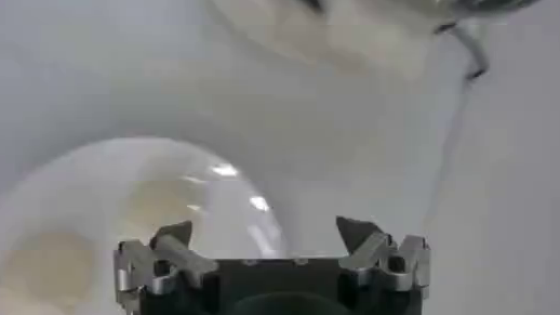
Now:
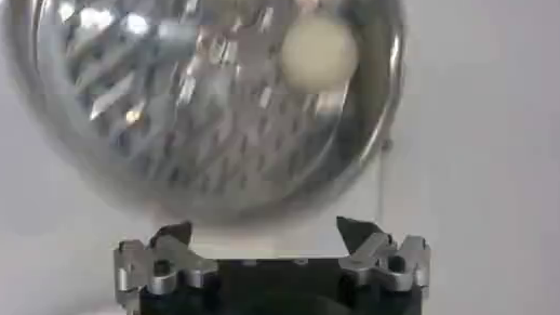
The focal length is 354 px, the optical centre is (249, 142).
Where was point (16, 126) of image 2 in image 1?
out of view
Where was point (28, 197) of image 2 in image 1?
[114, 3]
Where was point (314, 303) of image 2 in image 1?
on the gripper
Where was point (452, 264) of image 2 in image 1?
[506, 218]
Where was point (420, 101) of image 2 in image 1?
[513, 41]
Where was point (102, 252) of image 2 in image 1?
[176, 87]
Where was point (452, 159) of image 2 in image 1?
[530, 112]
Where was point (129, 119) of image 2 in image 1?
out of view
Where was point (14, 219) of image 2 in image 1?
[95, 21]
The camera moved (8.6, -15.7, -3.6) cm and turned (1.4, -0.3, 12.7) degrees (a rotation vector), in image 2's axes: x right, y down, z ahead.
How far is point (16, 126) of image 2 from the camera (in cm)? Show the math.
In image 1: out of view, so can't triangulate
Estimated depth ≈ 38.8 cm
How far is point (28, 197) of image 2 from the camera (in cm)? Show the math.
In image 1: (114, 3)
Lens distortion: small
With the camera's turn undone = (114, 3) rotated by (-1.4, 0.3, -12.7) degrees = (91, 46)
Parallax in y = 46 − 197 = -151 px
Pixels from centre = 46 − 142 = -96 px
Depth = (focal length × move down − pixels from centre × move ahead) / parallax = (354 × (-15.7) − (-96) × (-3.6)) / (-151) = (-5557.8 − 345.6) / (-151) = -5903.4 / (-151) = 39.1 cm
